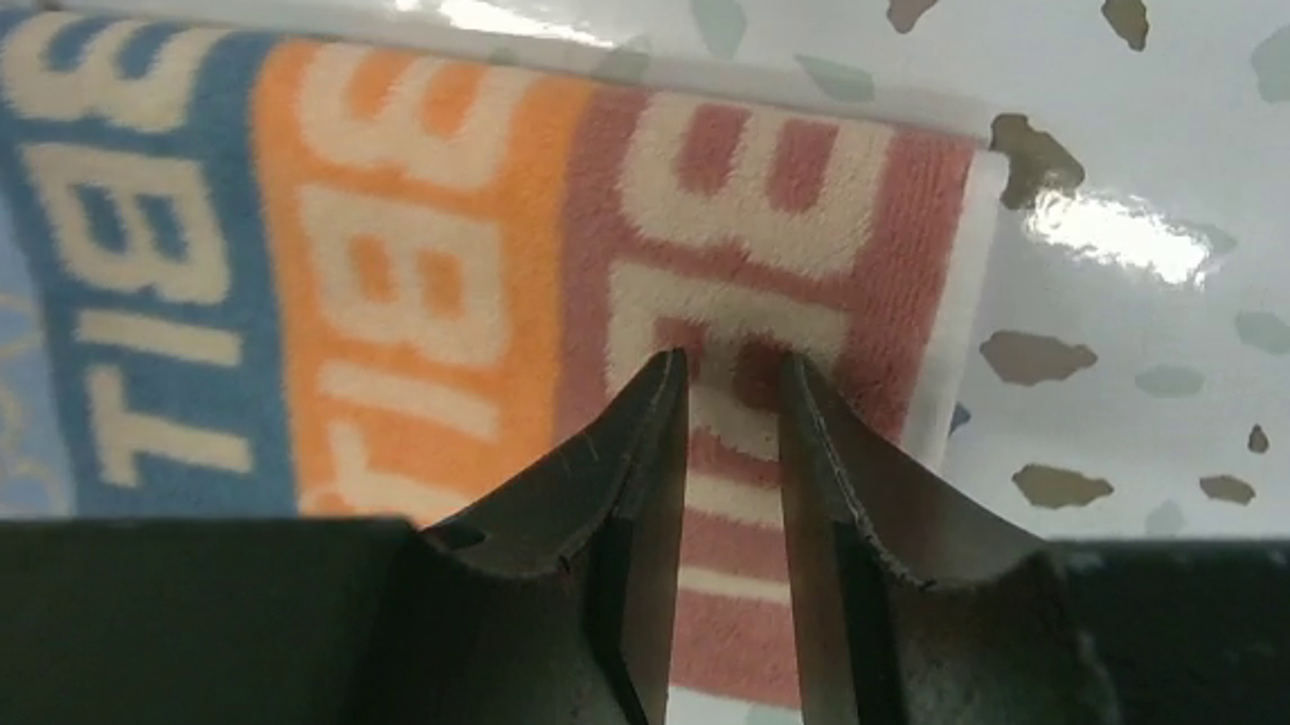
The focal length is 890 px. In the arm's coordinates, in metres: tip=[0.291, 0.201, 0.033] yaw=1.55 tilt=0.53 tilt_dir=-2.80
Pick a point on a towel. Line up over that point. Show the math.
Towel: at (338, 275)
Going straight down, the gripper lands at: (741, 349)
Error right in the picture ≈ -0.079 m
Error up in the picture ≈ 0.007 m
Picture right, in the arm's axes = (cos(yaw), sin(yaw)) = (cos(1.55), sin(1.55)) = (0.021, 1.000)
Picture up, in the arm's axes = (-sin(yaw), cos(yaw)) = (-1.000, 0.021)
Move = error right × picture right + error up × picture up = -0.079 × (0.021, 1.000) + 0.007 × (-1.000, 0.021) = (-0.009, -0.079) m
Target = tip + move = (0.291, 0.201) + (-0.009, -0.079) = (0.282, 0.122) m
Distance to move = √((-0.009)² + (-0.079)²) = 0.080 m
Lined up to begin with (within 0.02 m)? 0.080 ≥ 0.02, so no
